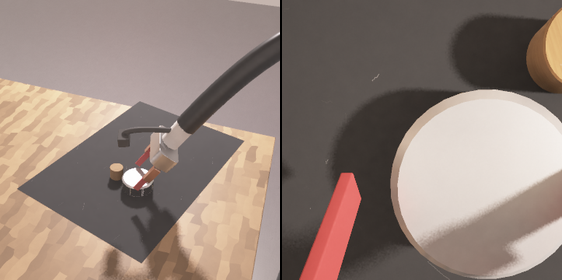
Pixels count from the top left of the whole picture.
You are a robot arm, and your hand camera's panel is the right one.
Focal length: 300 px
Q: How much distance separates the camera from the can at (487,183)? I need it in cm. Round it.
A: 12 centimeters
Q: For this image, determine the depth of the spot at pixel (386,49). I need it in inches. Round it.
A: 6 inches
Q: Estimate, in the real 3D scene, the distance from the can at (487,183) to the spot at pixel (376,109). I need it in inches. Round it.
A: 3 inches
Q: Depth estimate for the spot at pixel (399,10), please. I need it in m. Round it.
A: 0.15 meters
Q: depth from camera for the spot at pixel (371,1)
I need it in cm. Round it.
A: 16 centimeters
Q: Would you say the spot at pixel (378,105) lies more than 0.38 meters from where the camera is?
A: no
